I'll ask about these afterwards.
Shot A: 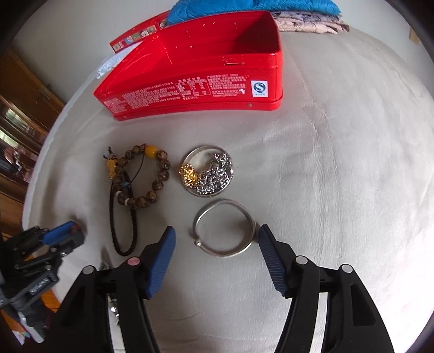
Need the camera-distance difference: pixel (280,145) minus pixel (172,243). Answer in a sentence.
Subtracting the depth of pixel (172,243) from that of pixel (280,145) gives 32 mm.
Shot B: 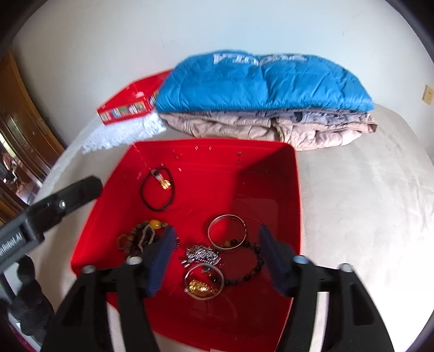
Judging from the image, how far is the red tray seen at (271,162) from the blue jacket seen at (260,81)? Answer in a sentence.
The distance separating the red tray seen at (271,162) and the blue jacket seen at (260,81) is roughly 163 mm.
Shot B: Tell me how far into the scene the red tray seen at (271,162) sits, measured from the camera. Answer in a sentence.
Relative to the camera, the red tray seen at (271,162) sits at a depth of 215 mm.
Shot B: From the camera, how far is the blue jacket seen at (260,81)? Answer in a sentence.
The estimated depth of the blue jacket seen at (260,81) from the camera is 254 mm.
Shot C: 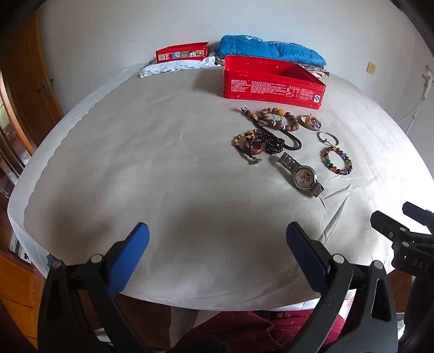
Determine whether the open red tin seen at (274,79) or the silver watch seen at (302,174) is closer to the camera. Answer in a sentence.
Out of the open red tin seen at (274,79) and the silver watch seen at (302,174), closest to the camera is the silver watch.
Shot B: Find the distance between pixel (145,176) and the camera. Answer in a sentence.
Pixel (145,176) sits 284 mm from the camera.
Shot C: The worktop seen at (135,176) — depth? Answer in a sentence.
From where the picture was taken, the worktop seen at (135,176) is about 210 mm away.
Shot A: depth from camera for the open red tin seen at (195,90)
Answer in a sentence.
Relative to the camera, the open red tin seen at (195,90) sits at a depth of 149 mm.
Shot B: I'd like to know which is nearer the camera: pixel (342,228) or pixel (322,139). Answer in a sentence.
For pixel (342,228) versus pixel (322,139), closer to the camera is pixel (342,228).
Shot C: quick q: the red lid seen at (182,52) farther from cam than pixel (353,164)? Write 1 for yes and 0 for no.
1
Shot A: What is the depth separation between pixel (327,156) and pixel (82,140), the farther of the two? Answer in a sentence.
Depth-wise, pixel (82,140) exceeds pixel (327,156) by 119 mm.
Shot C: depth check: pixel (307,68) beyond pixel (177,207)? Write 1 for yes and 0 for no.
1
